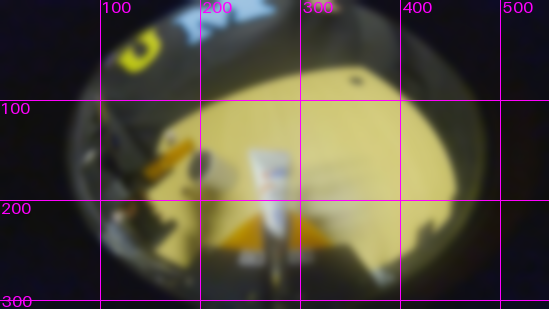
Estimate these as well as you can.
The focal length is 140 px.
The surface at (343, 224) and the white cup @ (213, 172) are 253 mm apart.
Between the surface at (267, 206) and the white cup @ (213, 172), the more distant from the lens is the white cup @ (213, 172).
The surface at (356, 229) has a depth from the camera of 196 mm.
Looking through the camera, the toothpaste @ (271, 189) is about 114 mm away.
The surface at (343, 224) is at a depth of 210 mm.
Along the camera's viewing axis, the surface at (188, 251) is 262 mm out.
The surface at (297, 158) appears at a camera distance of 300 mm.
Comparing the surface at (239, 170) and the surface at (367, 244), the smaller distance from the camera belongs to the surface at (367, 244).
